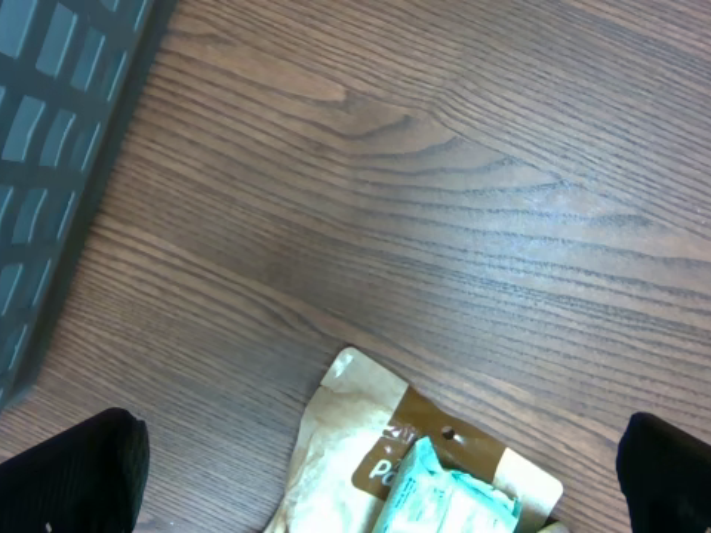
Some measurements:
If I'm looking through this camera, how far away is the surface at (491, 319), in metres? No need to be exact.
The camera is 0.28 metres from the surface at (491, 319).

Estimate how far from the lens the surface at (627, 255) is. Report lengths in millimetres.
Roughly 269 millimetres.

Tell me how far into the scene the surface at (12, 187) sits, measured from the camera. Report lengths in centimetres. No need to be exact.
Roughly 20 centimetres from the viewpoint.

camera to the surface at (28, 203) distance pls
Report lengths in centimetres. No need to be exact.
It's roughly 21 centimetres from the lens.

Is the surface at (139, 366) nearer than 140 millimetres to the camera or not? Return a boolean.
False

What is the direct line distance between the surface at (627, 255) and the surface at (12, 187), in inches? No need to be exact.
Approximately 12 inches.

